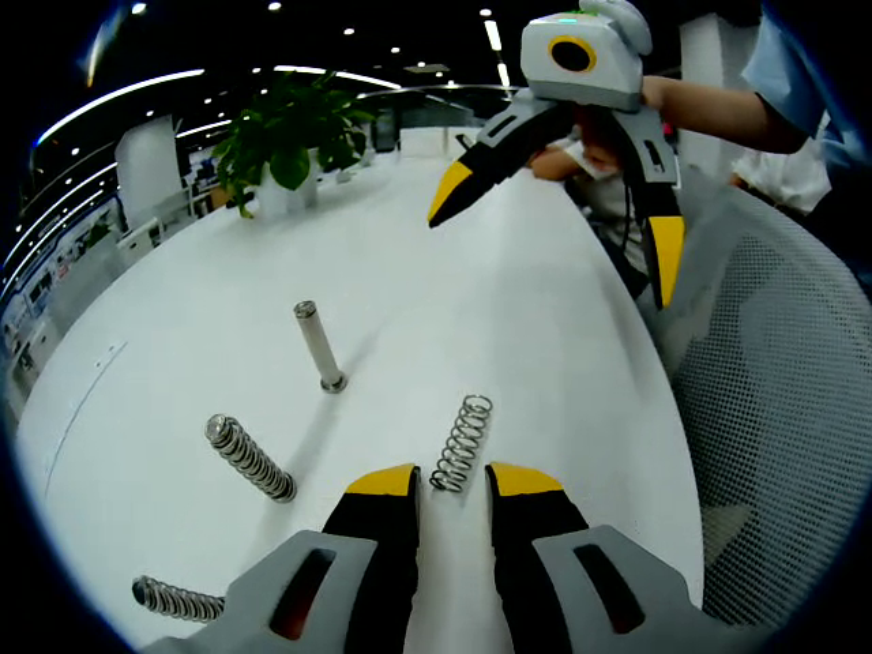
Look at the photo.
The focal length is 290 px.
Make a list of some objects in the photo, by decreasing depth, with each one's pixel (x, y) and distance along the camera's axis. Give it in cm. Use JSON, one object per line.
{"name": "green potted plant", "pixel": [278, 136], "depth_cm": 34.6}
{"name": "metal rod", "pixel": [333, 379], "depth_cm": 16.2}
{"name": "metal spring", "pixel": [458, 454], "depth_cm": 13.4}
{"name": "metal spring", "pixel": [225, 433], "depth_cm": 7.6}

